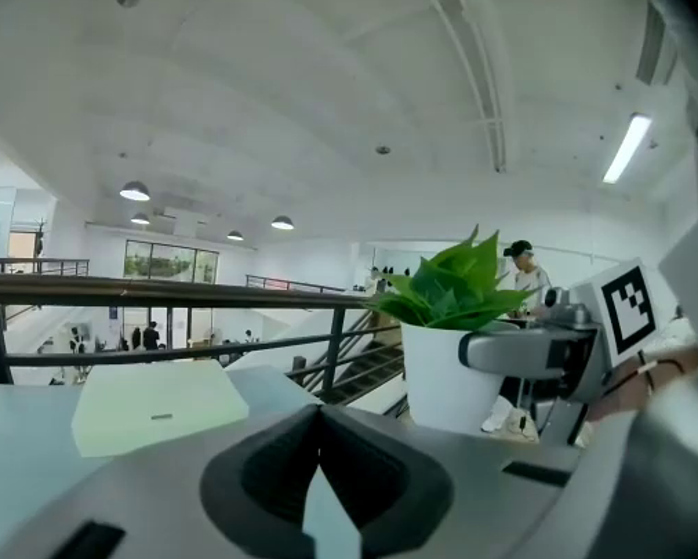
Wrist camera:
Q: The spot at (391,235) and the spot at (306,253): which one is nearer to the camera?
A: The spot at (391,235).
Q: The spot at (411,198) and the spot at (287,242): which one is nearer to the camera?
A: The spot at (411,198).
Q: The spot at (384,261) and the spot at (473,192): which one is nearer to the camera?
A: The spot at (473,192).
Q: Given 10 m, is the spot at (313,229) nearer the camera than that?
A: Yes.
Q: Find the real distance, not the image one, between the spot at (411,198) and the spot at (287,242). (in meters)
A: 3.84 m.
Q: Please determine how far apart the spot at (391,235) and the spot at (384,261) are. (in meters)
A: 2.01 m.
